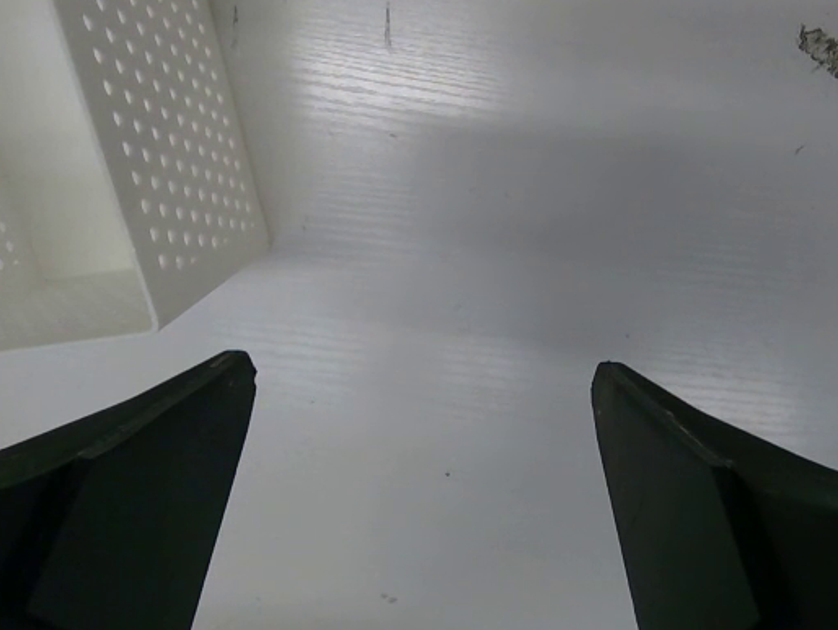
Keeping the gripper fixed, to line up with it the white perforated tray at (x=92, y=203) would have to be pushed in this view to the right.
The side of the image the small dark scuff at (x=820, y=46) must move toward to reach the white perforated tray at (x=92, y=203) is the left.
